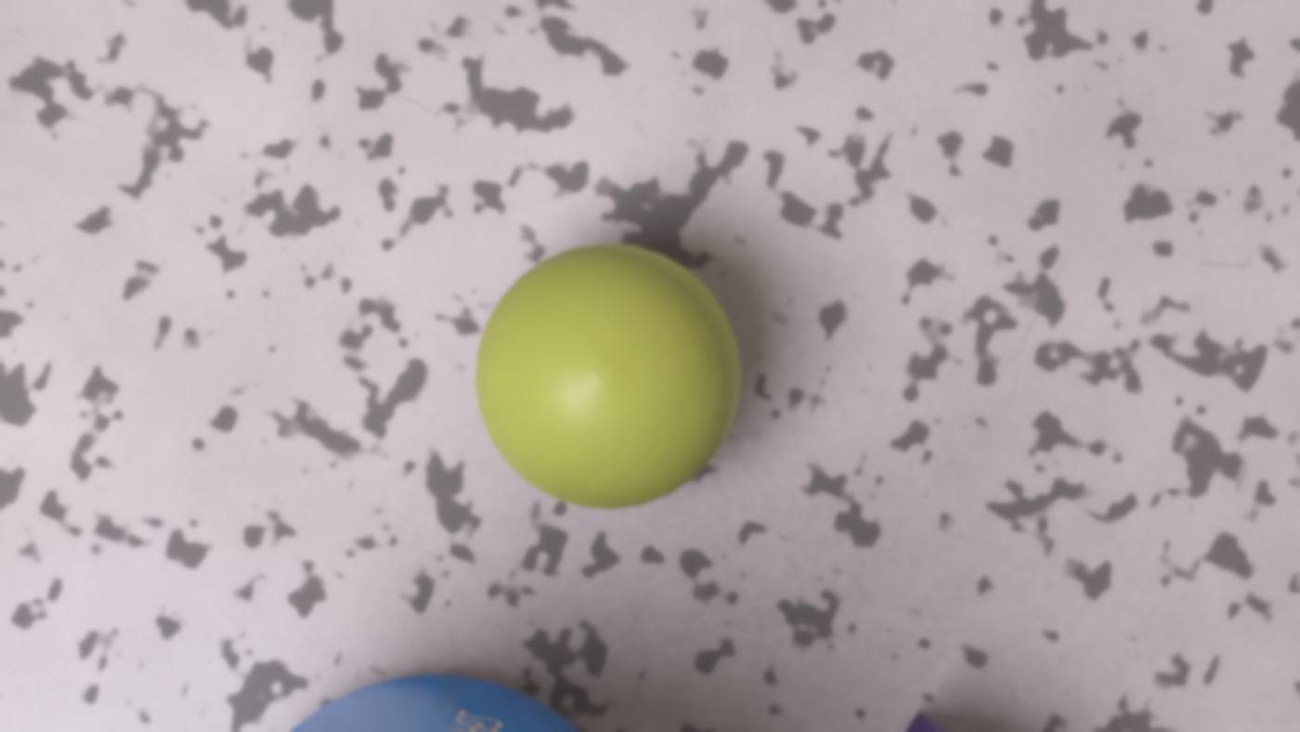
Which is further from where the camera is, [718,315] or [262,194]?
[262,194]

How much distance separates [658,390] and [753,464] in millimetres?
45

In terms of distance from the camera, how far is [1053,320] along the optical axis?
0.32m

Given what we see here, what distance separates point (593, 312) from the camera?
0.28m

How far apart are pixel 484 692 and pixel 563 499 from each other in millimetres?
35

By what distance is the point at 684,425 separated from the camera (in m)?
0.28

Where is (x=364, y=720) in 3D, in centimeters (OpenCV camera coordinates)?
(-4.1, 5.0, 26.9)

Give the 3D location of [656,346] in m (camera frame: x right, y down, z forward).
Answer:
(0.001, -0.003, 0.281)

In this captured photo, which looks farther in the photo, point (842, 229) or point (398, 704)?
point (842, 229)

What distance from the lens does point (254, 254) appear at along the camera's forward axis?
321 millimetres

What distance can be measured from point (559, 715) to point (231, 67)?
12.3 centimetres

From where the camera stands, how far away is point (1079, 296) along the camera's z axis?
32.1 centimetres

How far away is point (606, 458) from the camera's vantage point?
11.12 inches

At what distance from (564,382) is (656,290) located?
2.0 cm

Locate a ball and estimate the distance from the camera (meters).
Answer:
[607,376], 0.278 meters

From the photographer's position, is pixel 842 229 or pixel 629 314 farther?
pixel 842 229

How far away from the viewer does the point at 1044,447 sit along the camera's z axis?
1.050ft

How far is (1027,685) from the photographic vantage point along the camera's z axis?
31.9cm
